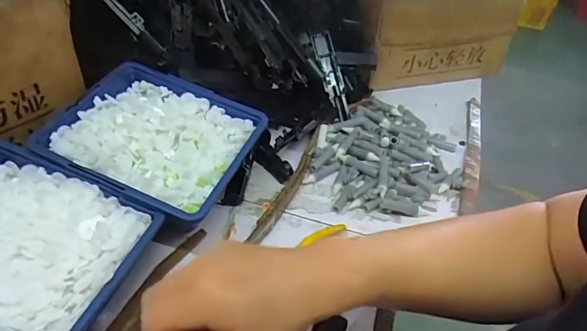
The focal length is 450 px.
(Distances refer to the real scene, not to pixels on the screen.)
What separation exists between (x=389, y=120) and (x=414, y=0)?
0.471ft

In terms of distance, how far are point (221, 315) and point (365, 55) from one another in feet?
1.290

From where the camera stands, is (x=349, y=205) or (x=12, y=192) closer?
(x=12, y=192)

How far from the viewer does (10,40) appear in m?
0.367

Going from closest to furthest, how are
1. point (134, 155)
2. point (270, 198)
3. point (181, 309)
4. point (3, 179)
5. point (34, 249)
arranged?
1. point (181, 309)
2. point (34, 249)
3. point (3, 179)
4. point (134, 155)
5. point (270, 198)

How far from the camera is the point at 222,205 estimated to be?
0.444 m

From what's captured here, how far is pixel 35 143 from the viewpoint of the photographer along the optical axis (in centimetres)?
37.9

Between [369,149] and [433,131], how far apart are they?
0.343 ft

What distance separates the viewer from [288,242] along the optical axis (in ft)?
1.372

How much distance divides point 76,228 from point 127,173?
6.6 centimetres

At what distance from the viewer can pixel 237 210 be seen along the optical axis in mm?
442

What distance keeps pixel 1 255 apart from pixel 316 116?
335 millimetres

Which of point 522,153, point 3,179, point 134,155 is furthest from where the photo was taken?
point 522,153

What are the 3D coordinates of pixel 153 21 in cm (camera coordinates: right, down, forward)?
(-15.2, -15.6, 49.0)

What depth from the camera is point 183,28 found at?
505 millimetres

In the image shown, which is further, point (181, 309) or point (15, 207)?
point (15, 207)

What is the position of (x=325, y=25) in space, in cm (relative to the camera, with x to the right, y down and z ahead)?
(4.0, -17.4, 56.3)

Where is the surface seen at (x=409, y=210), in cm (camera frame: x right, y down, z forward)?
(11.3, 4.3, 44.2)

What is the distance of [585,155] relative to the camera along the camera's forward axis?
1654mm

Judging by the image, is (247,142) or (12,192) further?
(247,142)

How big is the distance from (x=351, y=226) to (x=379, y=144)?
0.354 ft

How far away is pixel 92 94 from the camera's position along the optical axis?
16.82 inches

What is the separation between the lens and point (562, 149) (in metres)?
1.646
